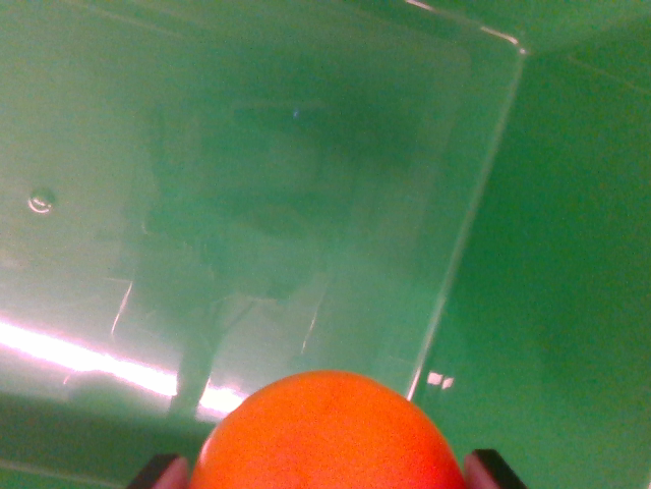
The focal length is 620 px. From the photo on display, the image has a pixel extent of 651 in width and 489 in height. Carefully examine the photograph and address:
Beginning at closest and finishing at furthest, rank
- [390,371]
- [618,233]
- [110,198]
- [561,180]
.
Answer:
[618,233], [561,180], [110,198], [390,371]

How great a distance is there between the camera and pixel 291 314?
27.0cm

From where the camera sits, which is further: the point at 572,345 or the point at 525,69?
the point at 525,69

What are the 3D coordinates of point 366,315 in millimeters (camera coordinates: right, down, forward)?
(16, 28, 275)

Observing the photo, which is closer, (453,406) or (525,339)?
(525,339)

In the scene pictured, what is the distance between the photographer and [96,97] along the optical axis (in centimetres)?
23.9

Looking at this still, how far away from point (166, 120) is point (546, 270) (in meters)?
0.154

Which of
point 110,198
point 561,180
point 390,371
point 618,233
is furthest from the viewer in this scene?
point 390,371

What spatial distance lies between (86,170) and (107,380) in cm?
8.8

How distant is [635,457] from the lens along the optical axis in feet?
0.565

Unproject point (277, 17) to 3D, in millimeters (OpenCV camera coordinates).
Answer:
(-20, -90, 241)

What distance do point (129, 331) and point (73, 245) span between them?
42 mm

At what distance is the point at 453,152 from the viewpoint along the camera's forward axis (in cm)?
26.4

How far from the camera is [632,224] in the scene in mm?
190

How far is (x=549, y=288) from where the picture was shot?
8.59 inches

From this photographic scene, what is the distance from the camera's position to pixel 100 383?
10.39 inches

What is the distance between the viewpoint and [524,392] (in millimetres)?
219

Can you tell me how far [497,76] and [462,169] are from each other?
0.131 feet

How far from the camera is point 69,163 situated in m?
0.243

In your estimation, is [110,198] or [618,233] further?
[110,198]

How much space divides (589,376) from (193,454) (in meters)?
0.170

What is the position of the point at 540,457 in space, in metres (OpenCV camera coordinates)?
(0.069, 0.067, 0.205)

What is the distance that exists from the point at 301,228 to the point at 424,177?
0.057 m
